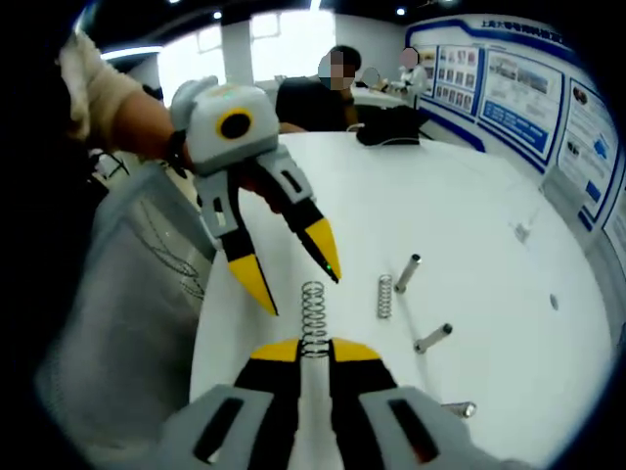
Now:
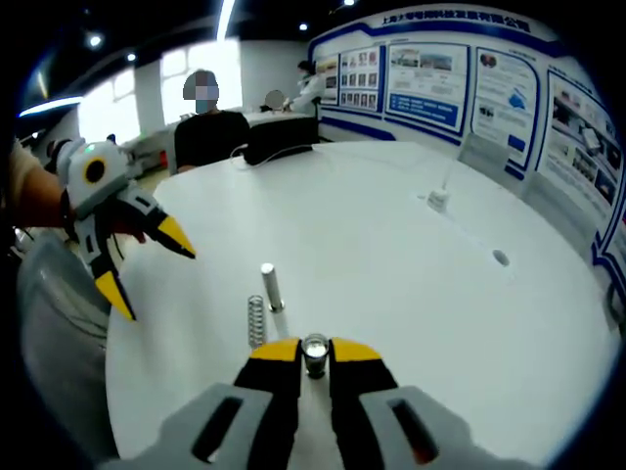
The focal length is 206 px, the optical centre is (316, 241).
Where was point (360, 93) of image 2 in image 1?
[456, 91]
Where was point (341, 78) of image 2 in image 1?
[439, 71]
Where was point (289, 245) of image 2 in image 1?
[409, 236]
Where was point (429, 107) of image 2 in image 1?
[522, 125]
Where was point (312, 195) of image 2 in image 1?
[426, 193]
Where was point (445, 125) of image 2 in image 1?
[533, 149]
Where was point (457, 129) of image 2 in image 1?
[544, 157]
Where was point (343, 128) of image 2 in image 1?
[436, 122]
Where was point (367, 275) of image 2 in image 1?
[465, 281]
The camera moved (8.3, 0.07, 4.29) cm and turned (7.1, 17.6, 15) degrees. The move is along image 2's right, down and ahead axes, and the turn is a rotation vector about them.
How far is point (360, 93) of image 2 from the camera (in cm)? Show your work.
Same point in image 1: (456, 91)
Lens distortion: too large to triangulate
Depth ~ 256.4 cm
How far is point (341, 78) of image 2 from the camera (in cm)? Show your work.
Same point in image 1: (439, 71)
Lens distortion: too large to triangulate
Depth ~ 277.5 cm
